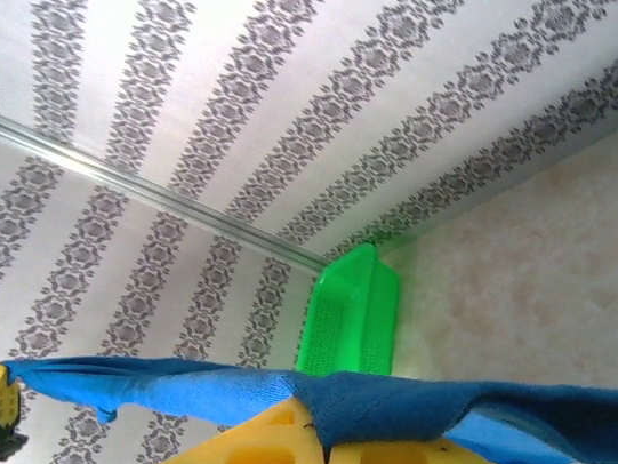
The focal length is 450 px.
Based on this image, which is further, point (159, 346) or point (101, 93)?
point (159, 346)

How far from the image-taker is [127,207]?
988 mm

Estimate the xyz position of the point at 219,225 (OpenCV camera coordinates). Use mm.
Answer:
(-207, -14, 1060)

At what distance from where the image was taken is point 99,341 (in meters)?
0.866

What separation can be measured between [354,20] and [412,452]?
595 millimetres

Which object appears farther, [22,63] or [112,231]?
[112,231]

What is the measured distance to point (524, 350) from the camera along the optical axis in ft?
2.005

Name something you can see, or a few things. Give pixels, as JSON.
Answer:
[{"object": "blue t-shirt", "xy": [417, 407]}, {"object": "green basket", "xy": [355, 316]}]

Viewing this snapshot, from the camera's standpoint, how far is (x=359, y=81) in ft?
2.157

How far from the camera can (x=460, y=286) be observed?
2.577 feet

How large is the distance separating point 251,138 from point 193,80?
0.141 meters

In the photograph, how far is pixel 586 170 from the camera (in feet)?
2.110

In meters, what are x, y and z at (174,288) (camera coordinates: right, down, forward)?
(-0.289, 0.122, 0.974)

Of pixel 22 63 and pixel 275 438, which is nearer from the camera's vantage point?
pixel 275 438

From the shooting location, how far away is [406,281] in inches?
37.31

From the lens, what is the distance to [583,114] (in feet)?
2.028

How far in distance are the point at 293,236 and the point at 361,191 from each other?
266 millimetres

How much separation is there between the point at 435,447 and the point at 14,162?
1.049m
